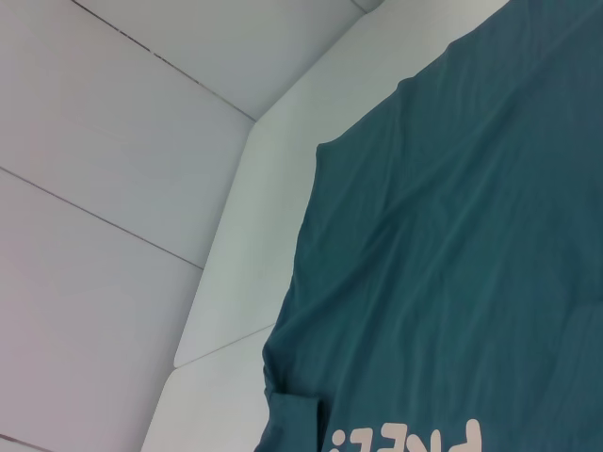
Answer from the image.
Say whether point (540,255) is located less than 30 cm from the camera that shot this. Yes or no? no
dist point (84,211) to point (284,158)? roughly 36.6 cm
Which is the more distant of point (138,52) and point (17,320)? point (138,52)
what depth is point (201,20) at roughly 109.9 cm
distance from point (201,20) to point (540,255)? roughly 88.4 cm
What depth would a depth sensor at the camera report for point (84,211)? roughly 101.9 cm
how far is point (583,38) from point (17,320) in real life roughly 85.9 cm
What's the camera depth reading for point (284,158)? roughly 101.0 cm
